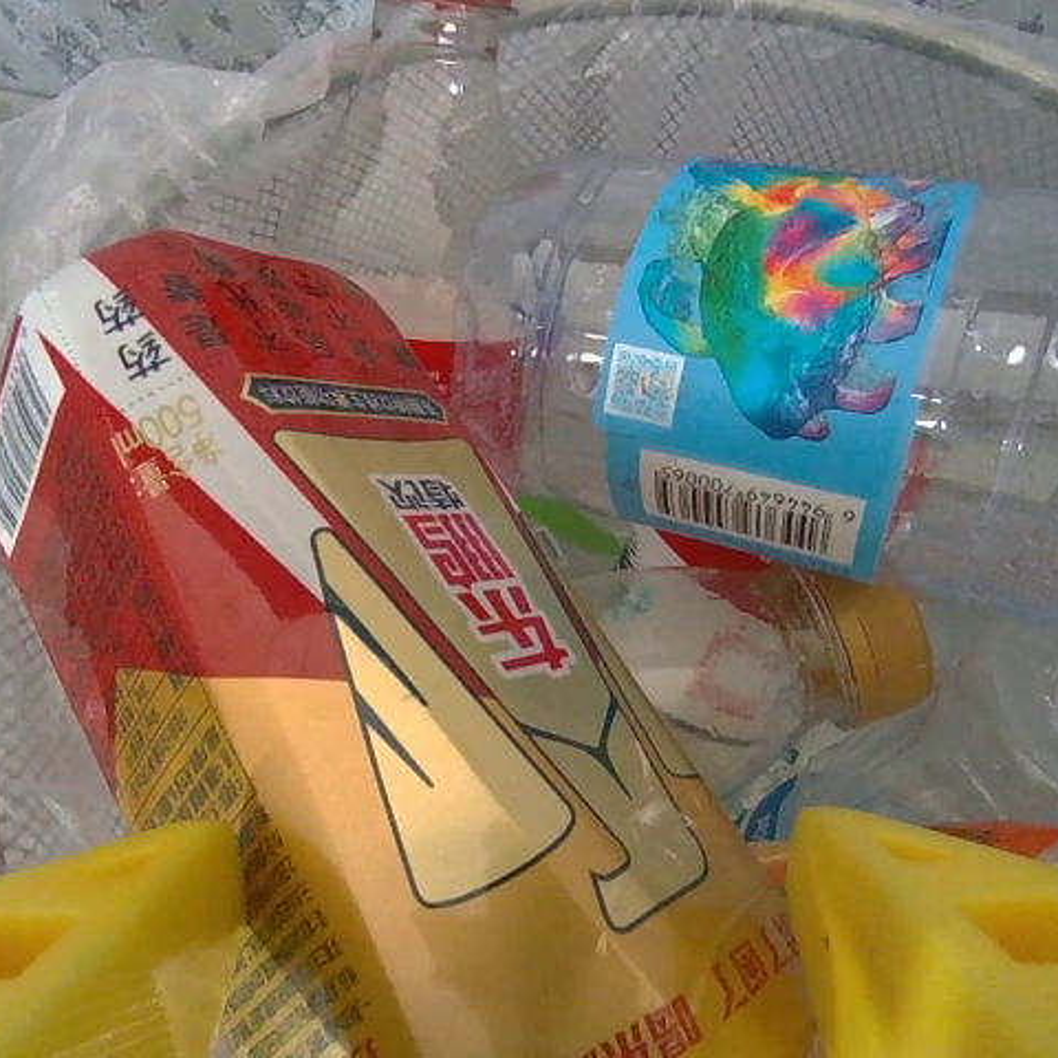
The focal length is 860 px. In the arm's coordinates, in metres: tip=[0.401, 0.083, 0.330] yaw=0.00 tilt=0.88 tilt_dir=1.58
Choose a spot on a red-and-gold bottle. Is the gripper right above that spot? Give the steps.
Red-and-gold bottle: pixel (349, 662)
Going straight down, the gripper lands at: (515, 855)
Error right in the picture ≈ -0.017 m
Error up in the picture ≈ 0.019 m
Picture right, in the arm's axes = (cos(yaw), sin(yaw)) = (cos(0.00), sin(0.00)) = (1.000, 0.000)
Picture up, in the arm's axes = (-sin(yaw), cos(yaw)) = (0.000, 1.000)
Move = error right · picture right + error up · picture up = -0.017 · (1.000, 0.000) + 0.019 · (0.000, 1.000) = (-0.017, 0.019) m
Goal = tip + move = (0.401, 0.083) + (-0.017, 0.019) = (0.384, 0.102) m
Length of the move = √((-0.017)² + 0.019²) = 0.025 m
Lined up (within 0.02 m)? 0.025 ≥ 0.02, so no
